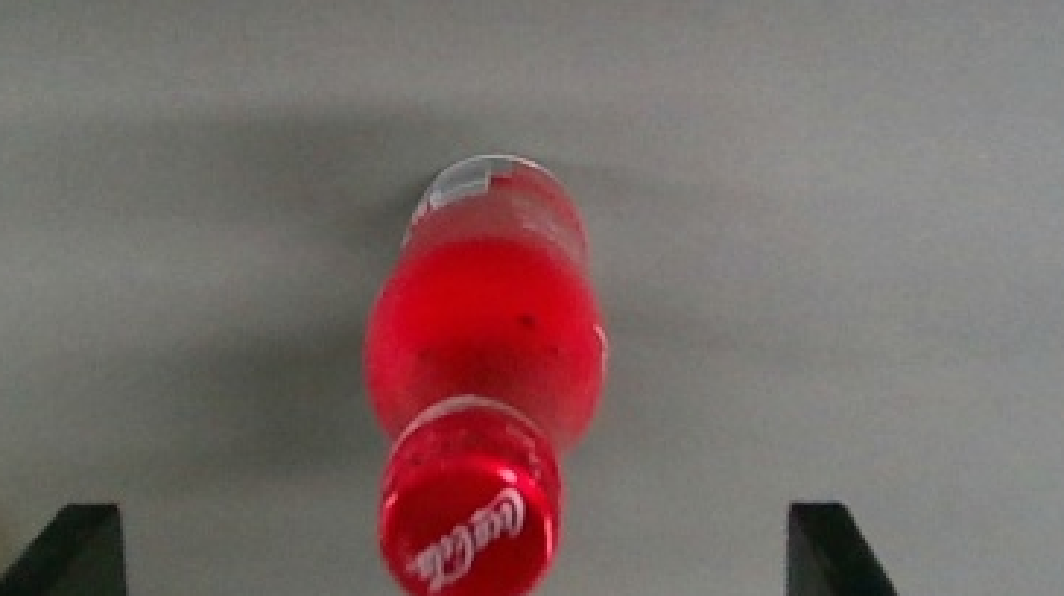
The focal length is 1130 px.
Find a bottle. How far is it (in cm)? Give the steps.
Location: (483, 349)
Opposite edges: (369, 384), (600, 384)
Size in the image = 600 - 369 = 231 px
Real size ≈ 4.6 cm
Distance from the camera = focal length · real size / size in the image = 1130 · 4.6 / 231 = 22.5 cm
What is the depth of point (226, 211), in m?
0.34
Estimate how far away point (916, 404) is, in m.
0.35
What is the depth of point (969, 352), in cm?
34.9
